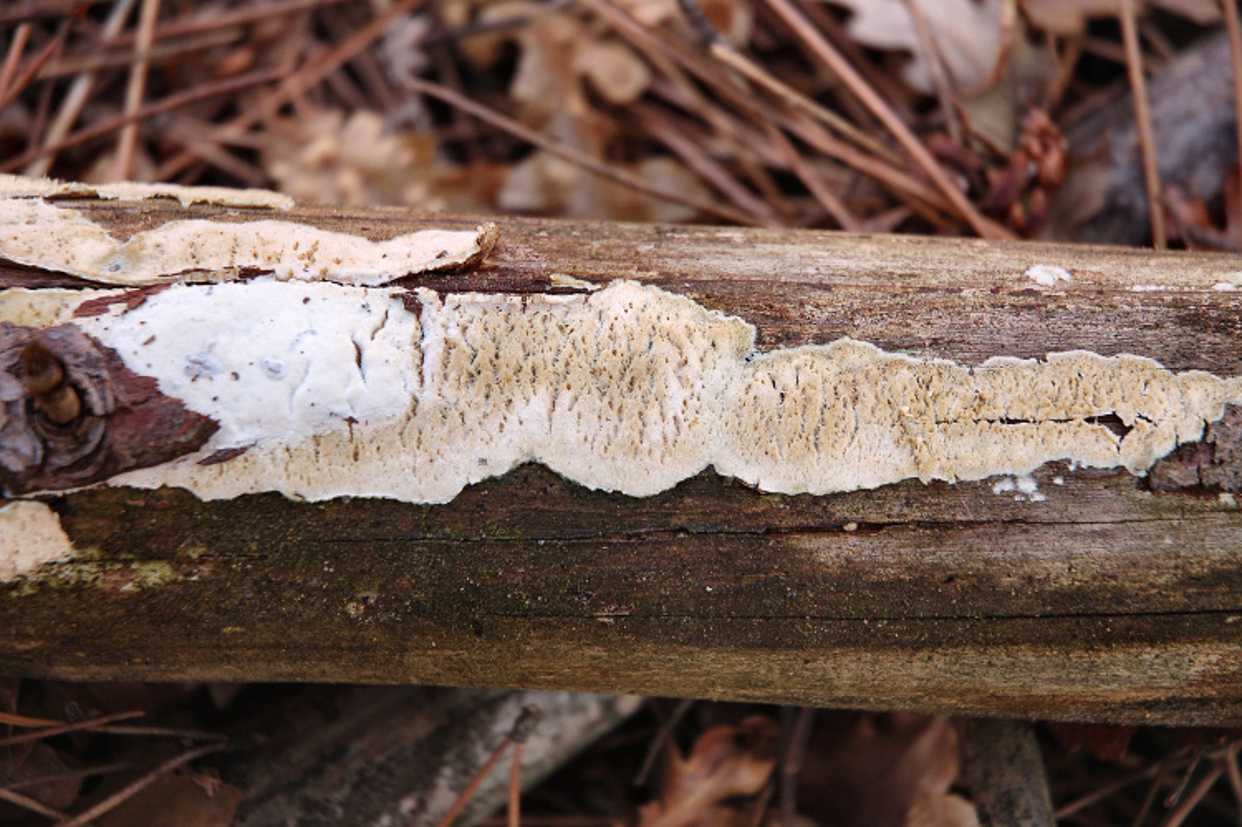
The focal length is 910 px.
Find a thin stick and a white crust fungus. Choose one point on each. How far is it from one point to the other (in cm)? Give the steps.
Thin stick: at (575, 154), depth ≈ 14.8 cm
White crust fungus: at (606, 400), depth ≈ 9.1 cm
Difference across the image ≈ 4.1 cm
Depth difference = 14.8 − 9.1 = 5.7 cm
Total distance = √(difference across the image² + depth difference²) = √(4.1² + 5.7²) = 7.0 cm
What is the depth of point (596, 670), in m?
0.097
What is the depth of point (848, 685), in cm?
9.8
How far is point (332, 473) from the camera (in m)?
0.090
